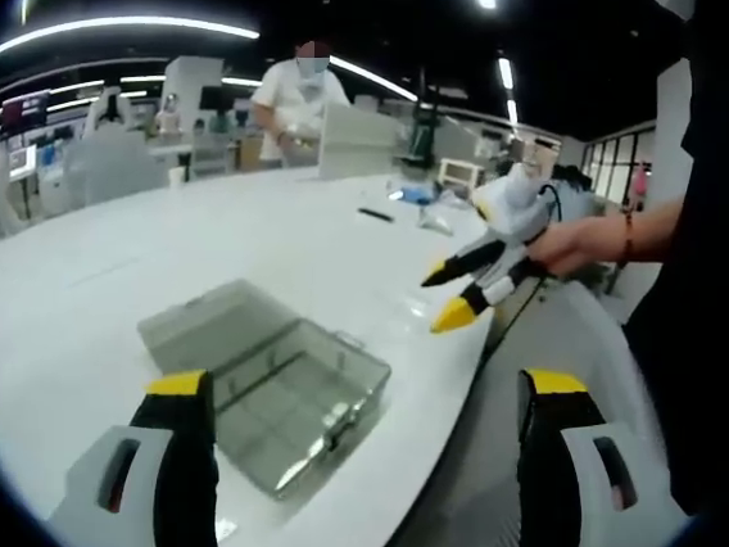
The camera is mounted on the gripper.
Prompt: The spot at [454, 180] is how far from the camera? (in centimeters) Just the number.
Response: 120.5

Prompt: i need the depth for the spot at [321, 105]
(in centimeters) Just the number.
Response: 140.4

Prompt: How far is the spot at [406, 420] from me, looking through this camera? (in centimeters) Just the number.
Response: 24.8

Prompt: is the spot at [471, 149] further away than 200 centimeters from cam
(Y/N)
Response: Y

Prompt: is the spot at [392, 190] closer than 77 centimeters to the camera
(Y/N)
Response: N

